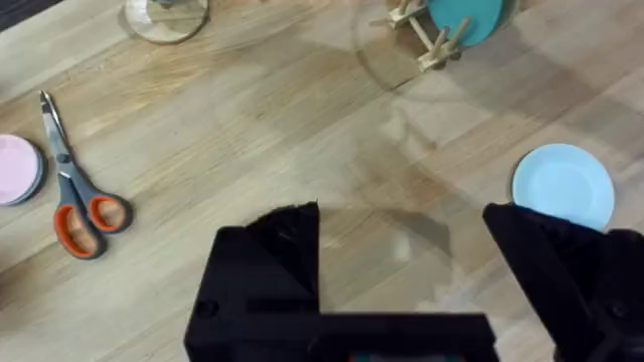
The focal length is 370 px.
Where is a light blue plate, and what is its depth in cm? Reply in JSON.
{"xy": [561, 184], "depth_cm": 42.1}
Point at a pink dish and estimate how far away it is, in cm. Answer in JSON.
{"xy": [21, 171], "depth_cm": 41.3}
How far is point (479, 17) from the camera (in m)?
0.366
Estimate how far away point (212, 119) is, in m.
0.437
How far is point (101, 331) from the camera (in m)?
0.395
